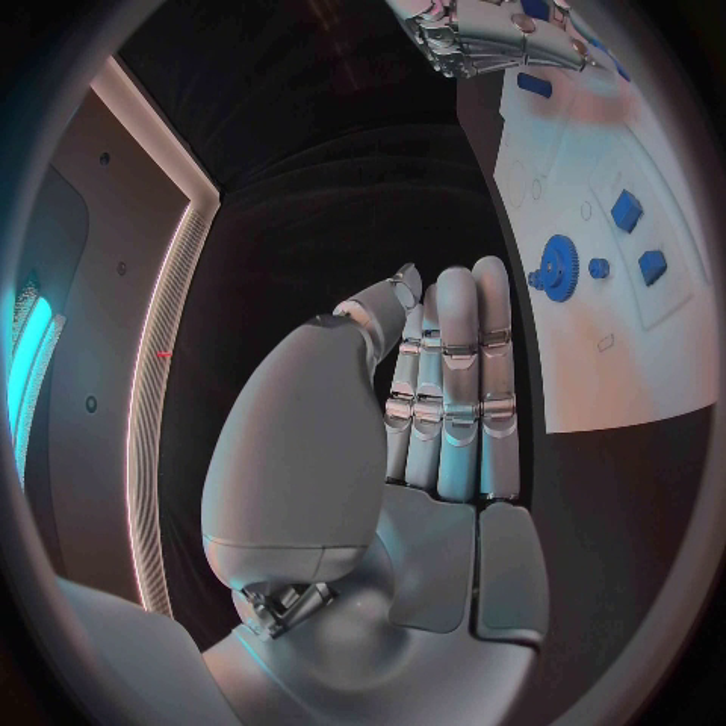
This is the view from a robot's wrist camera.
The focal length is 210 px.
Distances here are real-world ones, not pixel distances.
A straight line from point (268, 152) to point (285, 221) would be 740 mm long.
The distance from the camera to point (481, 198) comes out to 623 mm.
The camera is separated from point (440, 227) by 630 mm.
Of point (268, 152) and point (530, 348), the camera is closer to point (530, 348).
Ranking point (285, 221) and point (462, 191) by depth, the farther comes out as point (285, 221).
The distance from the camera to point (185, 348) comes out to 919 mm.
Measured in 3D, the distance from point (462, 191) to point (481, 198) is 81 mm.
